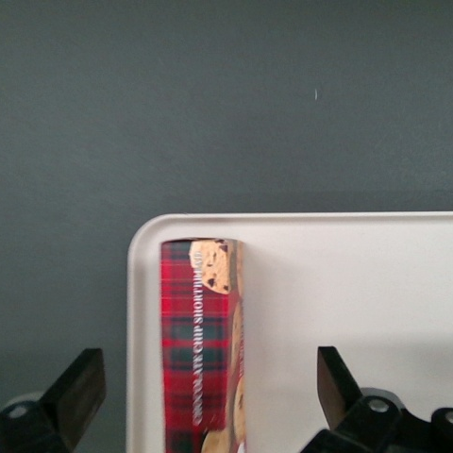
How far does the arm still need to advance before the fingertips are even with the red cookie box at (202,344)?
About 0.022 m along the axis.
